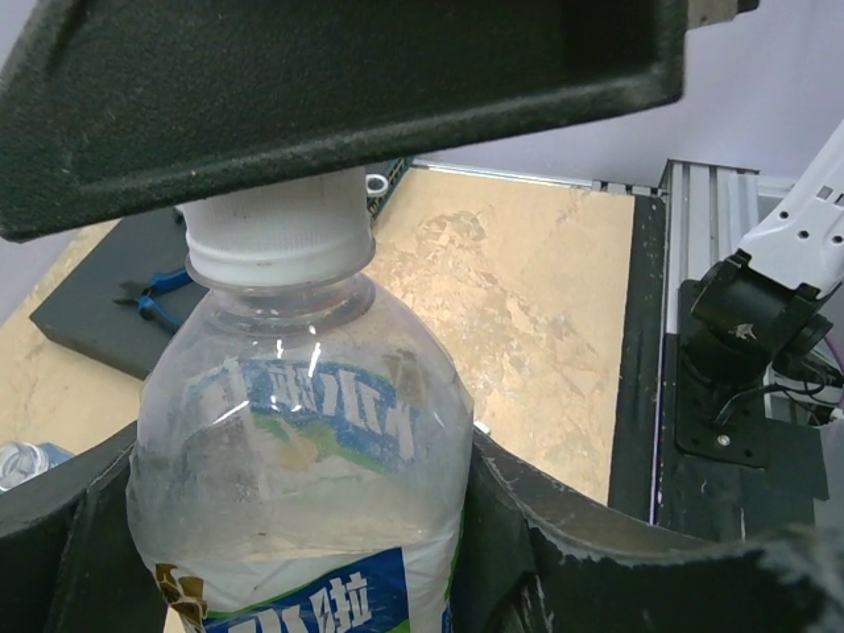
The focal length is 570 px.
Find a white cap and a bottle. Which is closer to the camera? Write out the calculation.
White cap: at (278, 234), depth ≈ 8.5 cm
Bottle: at (19, 460), depth ≈ 35.3 cm
Comparison: 8.5 < 35.3
Answer: white cap
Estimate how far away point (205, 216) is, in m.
0.086
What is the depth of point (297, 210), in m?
0.084
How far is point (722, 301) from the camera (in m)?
0.445
